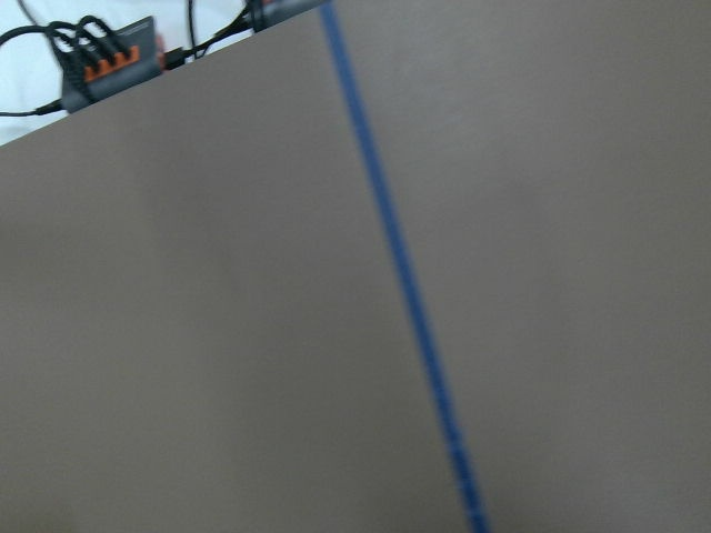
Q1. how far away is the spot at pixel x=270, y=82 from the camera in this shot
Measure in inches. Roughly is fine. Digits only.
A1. 13

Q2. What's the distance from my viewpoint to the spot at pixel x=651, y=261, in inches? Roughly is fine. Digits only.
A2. 11

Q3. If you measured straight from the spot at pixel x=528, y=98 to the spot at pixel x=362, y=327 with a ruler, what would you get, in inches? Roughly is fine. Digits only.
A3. 7

